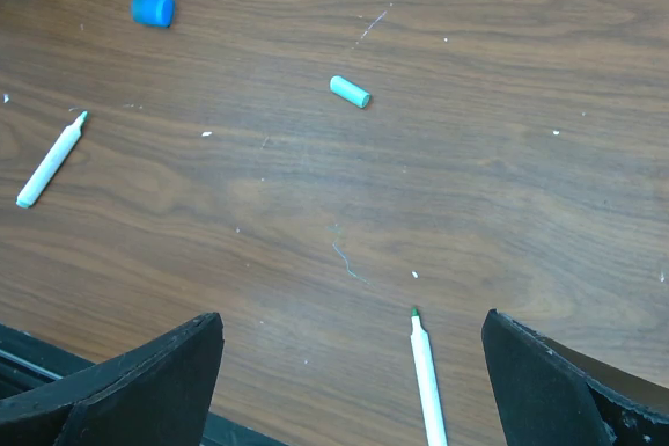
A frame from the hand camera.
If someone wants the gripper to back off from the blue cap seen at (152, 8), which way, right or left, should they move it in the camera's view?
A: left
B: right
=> B
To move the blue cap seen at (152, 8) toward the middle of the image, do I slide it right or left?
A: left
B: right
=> B
